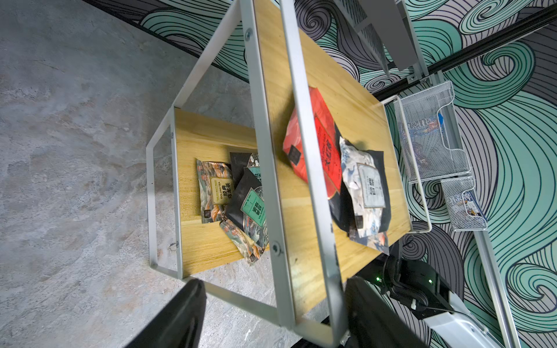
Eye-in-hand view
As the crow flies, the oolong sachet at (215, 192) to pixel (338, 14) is 496 millimeters.
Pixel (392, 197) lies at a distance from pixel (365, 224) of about 138 millimeters.
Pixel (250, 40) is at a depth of 129 millimeters.
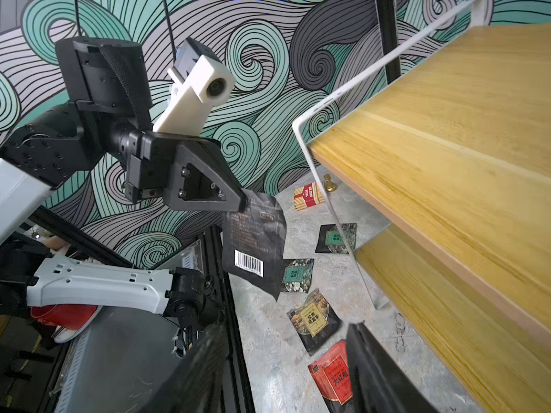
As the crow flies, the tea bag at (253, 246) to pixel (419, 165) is 149 millimeters.
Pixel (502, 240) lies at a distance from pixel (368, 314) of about 357 millimeters.
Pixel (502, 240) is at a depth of 97 millimeters.
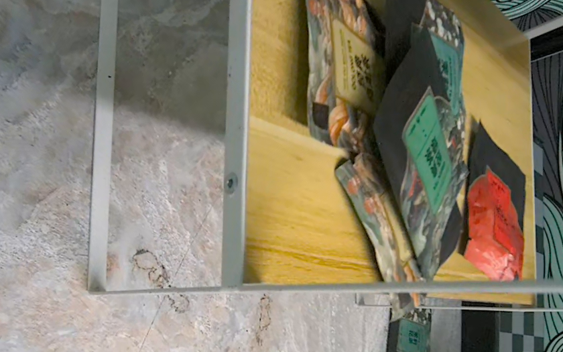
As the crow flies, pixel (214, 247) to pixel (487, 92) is 217 millimeters.
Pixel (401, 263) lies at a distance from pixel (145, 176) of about 188 millimeters.
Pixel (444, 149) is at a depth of 248 millimeters.
